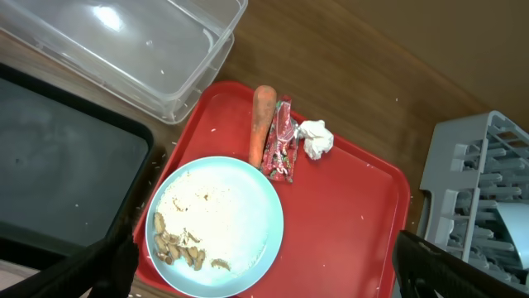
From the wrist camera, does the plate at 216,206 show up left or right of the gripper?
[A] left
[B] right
A
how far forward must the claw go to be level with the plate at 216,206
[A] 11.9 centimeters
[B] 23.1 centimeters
B
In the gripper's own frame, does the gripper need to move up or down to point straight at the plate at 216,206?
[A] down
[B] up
A
